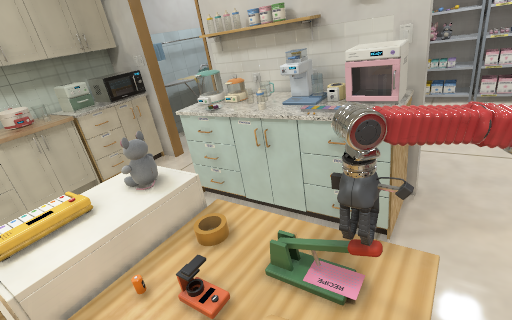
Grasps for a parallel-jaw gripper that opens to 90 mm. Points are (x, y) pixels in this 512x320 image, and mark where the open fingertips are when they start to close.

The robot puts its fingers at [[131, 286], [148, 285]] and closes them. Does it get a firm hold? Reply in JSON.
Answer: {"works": true}

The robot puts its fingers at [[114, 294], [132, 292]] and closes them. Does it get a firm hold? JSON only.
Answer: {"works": false, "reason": "finger_hits_object"}

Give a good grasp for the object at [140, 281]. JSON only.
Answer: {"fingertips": [[131, 291], [148, 281]]}

